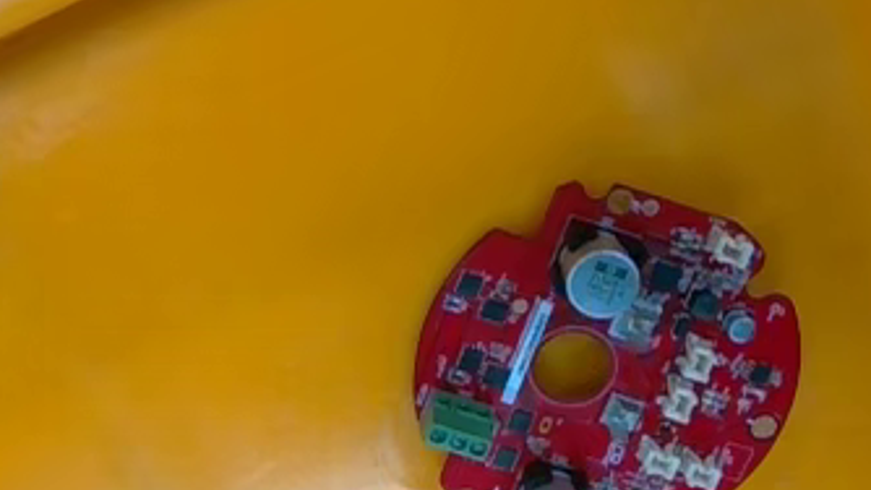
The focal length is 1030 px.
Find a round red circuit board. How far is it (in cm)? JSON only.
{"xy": [692, 387], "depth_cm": 24.1}
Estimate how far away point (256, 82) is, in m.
0.22
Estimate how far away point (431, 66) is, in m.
0.22
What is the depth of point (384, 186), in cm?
23.2
